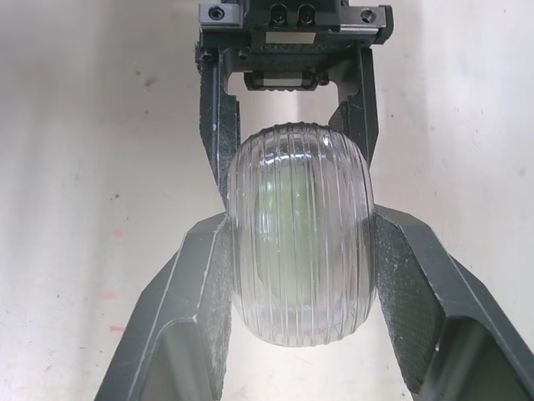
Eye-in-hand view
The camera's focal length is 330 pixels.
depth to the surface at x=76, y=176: 19.5 centimetres
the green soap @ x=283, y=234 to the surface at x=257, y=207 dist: 1.1 centimetres
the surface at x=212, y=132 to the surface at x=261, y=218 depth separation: 2.6 centimetres
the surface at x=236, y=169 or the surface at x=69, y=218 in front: the surface at x=236, y=169
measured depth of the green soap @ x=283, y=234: 8.6 centimetres
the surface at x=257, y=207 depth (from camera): 9.0 centimetres
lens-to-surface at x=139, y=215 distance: 19.1 centimetres
